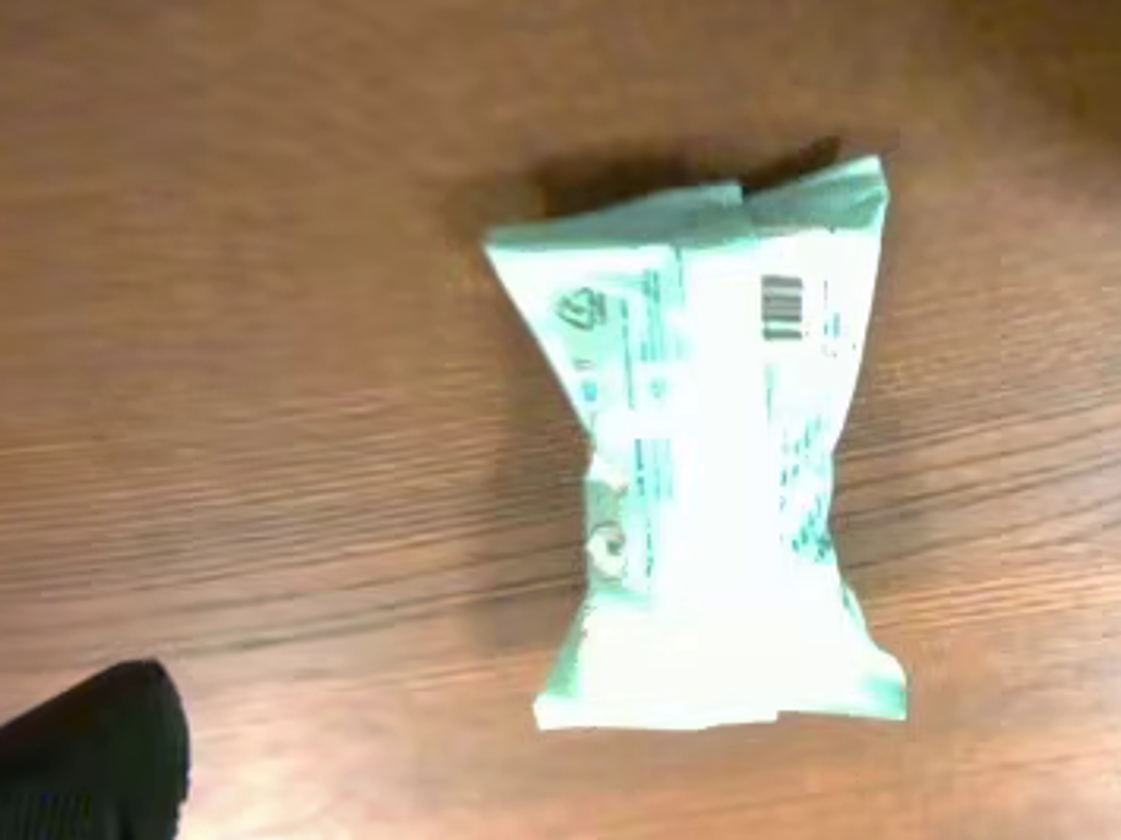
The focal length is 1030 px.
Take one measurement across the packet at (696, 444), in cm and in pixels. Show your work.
Physical span ≈ 12.1 cm
Opposite edges: (685, 190), (710, 723)
Span in pixels = sqrt((710 - 685)^2 + (723 - 190)^2) = 534 px
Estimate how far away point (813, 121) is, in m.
0.23
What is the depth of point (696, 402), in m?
0.21
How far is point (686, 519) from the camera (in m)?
0.22
